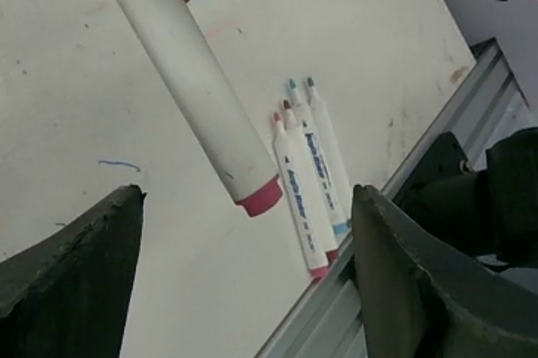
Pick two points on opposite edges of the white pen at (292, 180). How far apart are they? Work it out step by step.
Physical span ~ 10.8 cm
Endpoints: (273, 119), (322, 277)
Span in pixels = sqrt((322 - 273)**2 + (277 - 119)**2) = 165 px
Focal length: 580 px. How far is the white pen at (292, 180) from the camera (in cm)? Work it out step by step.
Distance = focal length * physical span / span in pixels = 580 * 10.8 / 165 = 38.0 cm
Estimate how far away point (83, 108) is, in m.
0.299
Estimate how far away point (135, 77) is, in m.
0.326
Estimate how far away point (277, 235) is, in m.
0.366
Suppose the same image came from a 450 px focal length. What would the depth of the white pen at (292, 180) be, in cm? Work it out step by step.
Distance = focal length * physical span / span in pixels = 450 * 10.8 / 165 = 29.5 cm
